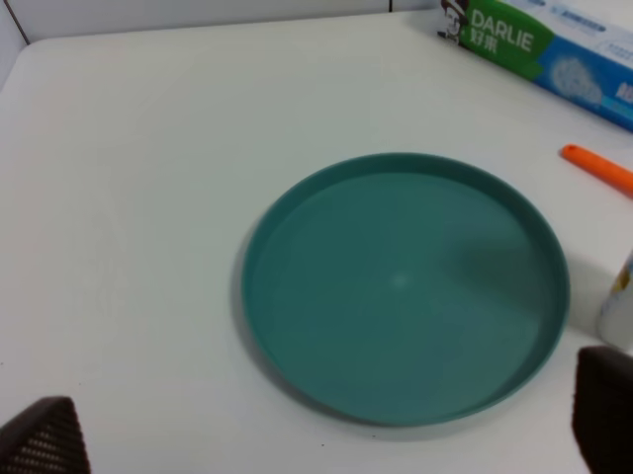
Q: Looking from the camera, how much further away is the spot at 311,195 than the spot at 484,347 (centimeters)? Just the number.
A: 9.6
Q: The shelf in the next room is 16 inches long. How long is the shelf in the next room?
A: 16 inches
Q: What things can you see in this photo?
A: A round green tray or plate, a Darlie box, an orange stick-like object and part of a light-coloured object are on a white table, with dark gripper tips at the edges.
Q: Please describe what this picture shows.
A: A shallow round green dish sits on a white table, with a Darlie box and a few other items to its right and dark gripper tips at the lower corners.
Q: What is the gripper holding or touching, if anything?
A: Nothing
